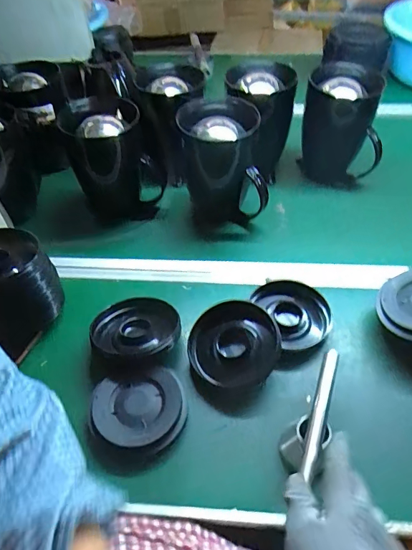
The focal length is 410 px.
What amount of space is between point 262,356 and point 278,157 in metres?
0.450

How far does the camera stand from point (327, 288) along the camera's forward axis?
639 mm

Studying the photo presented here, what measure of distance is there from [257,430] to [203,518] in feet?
0.388

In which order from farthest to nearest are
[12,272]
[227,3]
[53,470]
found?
1. [227,3]
2. [12,272]
3. [53,470]

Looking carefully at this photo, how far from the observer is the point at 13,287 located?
548 millimetres

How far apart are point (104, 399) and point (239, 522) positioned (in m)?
0.208

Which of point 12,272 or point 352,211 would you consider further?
point 352,211

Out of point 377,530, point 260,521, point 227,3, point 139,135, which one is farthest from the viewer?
point 227,3

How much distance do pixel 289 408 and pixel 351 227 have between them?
0.415m

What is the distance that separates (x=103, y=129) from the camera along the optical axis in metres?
0.661

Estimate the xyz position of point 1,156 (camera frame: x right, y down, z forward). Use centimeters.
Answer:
(-31.7, -18.3, 63.4)

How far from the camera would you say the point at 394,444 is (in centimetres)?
51.4

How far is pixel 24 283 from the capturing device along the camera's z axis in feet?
1.788

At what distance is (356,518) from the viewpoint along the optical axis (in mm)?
315

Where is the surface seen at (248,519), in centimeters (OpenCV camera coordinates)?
(4.6, 26.6, 44.2)

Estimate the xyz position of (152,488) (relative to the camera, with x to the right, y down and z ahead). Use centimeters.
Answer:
(-6.2, 24.8, 47.2)

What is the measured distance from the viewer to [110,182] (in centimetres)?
80.0

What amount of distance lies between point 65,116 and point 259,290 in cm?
44.8

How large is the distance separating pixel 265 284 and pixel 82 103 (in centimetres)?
43.1

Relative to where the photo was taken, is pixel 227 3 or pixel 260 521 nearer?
pixel 260 521

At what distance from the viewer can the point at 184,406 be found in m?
0.505

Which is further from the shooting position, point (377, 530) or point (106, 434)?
point (106, 434)

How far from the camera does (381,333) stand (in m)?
0.591
